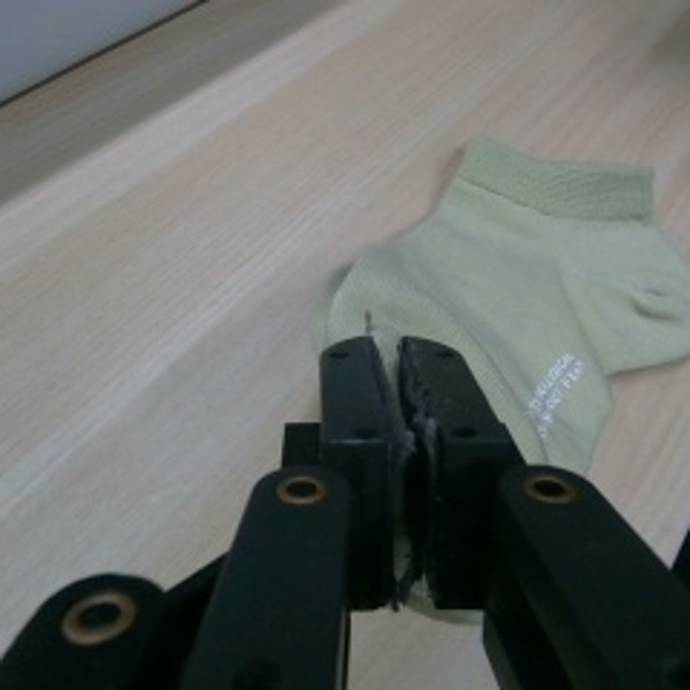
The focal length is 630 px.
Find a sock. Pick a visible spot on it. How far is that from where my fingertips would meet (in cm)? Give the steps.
Where the fingertips would meet: at (389, 386), depth ≈ 11.4 cm
Sock: at (536, 277), depth ≈ 20.3 cm
Ahead = object depth − fingertip depth = 20.3 − 11.4 = 8.9 cm
Right of the fingertips ≈ 5.5 cm
Down from the fingertips ≈ -3.0 cm
Distance = √(ahead² + right² + down²) = √(8.9² + 5.5² + (-3.0)²) = 10.9 cm
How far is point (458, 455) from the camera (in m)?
0.074
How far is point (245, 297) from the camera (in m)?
0.184
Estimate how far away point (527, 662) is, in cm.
6.5
